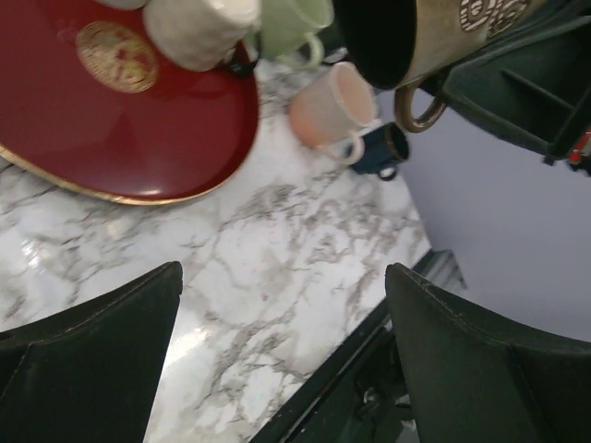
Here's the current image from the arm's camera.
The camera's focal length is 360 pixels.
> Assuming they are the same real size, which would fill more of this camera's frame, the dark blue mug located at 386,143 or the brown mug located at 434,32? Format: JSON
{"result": "the brown mug"}
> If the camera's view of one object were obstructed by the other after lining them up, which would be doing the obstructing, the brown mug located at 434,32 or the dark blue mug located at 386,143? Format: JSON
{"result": "the brown mug"}
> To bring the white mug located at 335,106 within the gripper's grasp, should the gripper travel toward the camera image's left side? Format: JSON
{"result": "no"}
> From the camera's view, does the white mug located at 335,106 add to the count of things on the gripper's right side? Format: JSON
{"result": "yes"}
